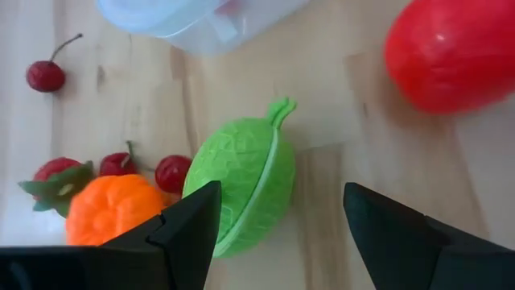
Input: If the camera swivels sideways, in which direction, left or right, does the orange ball get centred before it is lost?
Output: left
Input: Suppose wrapping paper unrolled sideways across the frame reached the orange ball first and the green ribbed fruit at column 245, row 187 second. Which edge, right or left, did it start at?
Output: left
